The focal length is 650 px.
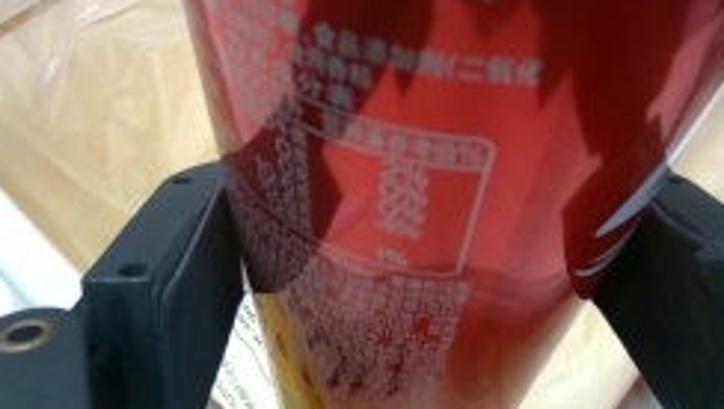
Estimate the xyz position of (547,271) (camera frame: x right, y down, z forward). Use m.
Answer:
(0.020, 0.007, 0.069)

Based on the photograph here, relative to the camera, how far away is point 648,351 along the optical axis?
8.6 cm

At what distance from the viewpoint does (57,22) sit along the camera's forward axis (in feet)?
0.49

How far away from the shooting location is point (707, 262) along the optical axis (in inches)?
2.91

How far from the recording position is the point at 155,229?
0.261ft

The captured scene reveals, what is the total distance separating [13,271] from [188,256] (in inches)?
1.67

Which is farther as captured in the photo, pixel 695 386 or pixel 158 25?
pixel 158 25

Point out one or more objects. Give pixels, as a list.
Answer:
- can (440, 149)

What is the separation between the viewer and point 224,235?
8.9cm

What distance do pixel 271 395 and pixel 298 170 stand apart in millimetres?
195

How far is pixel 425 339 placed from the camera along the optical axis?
0.242 ft

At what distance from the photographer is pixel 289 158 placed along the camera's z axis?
0.195ft

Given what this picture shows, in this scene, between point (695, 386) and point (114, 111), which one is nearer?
point (695, 386)

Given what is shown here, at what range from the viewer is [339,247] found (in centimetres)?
6.5

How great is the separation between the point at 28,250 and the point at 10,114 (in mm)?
63

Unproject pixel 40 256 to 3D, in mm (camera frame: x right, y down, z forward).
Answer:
(-50, 8, 101)

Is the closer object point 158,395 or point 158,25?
point 158,395
